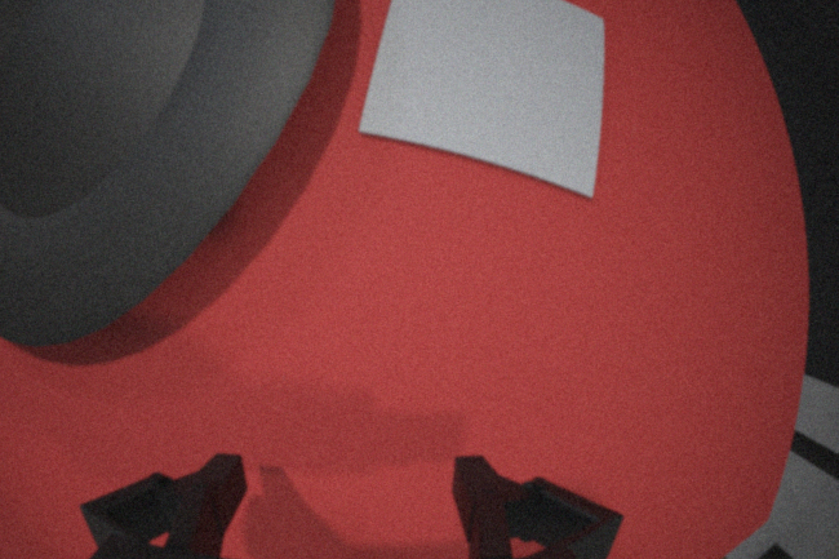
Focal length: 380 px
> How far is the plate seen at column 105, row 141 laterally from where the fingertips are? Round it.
0.10 meters to the left
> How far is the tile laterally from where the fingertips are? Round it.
0.05 meters to the right
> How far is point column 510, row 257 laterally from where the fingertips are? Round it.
0.06 meters to the right
